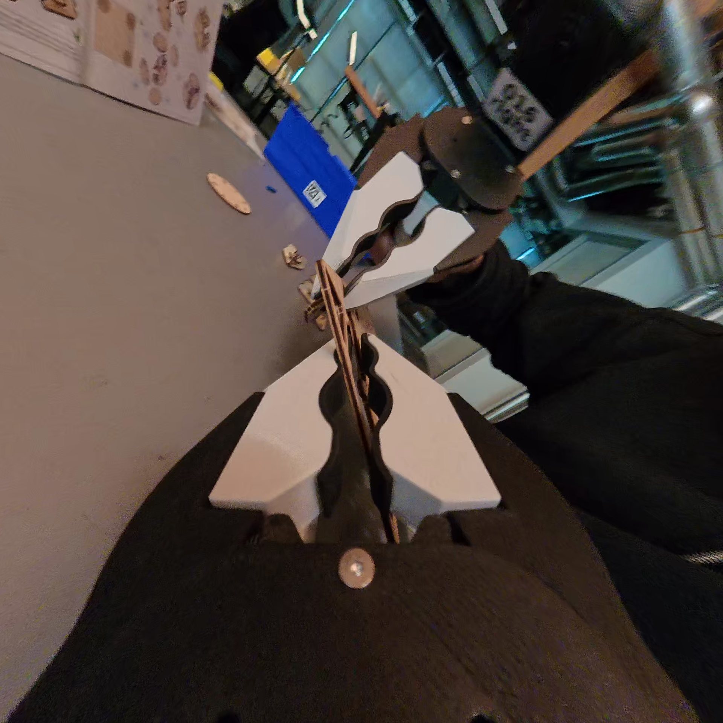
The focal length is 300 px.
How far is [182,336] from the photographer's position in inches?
6.90

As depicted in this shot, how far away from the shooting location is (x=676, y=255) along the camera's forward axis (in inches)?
103.83

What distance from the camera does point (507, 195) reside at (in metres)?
0.189

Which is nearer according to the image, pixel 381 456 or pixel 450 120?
pixel 381 456

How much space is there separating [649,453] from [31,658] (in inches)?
14.45

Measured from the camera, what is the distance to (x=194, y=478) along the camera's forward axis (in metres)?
0.069

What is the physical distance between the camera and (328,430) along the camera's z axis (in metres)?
0.081

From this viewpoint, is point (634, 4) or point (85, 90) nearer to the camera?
point (634, 4)

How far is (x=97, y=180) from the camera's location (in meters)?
0.195

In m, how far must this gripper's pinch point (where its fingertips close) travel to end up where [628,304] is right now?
0.382

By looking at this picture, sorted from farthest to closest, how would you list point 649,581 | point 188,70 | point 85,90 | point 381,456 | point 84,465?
1. point 188,70
2. point 85,90
3. point 649,581
4. point 84,465
5. point 381,456

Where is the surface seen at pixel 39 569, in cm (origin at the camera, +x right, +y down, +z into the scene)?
(-9.0, 5.8, 8.5)

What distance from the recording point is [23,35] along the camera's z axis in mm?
199

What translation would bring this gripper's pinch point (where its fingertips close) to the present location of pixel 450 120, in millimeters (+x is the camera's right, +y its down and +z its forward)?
(55, -133, 33)

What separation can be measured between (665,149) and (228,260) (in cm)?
319.3

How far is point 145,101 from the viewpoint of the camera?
303 mm

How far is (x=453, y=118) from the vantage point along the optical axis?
0.187 metres

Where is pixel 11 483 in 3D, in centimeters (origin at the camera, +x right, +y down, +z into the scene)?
(-10.4, 3.6, 9.0)

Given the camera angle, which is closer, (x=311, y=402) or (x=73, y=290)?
(x=311, y=402)

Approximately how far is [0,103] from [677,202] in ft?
11.340

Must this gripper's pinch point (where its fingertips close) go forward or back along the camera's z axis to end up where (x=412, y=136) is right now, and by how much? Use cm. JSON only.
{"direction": "forward", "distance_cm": 2.9}

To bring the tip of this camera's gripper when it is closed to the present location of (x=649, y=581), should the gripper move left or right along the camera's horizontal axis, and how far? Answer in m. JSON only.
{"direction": "right", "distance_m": 0.191}

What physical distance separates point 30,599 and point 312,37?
14.273ft

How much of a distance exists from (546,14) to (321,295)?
0.154m

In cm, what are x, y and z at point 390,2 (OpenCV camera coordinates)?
(48.0, -590.0, 499.0)

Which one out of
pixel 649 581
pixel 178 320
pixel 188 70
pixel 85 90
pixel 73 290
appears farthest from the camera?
pixel 188 70

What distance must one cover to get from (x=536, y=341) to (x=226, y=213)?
1.281ft
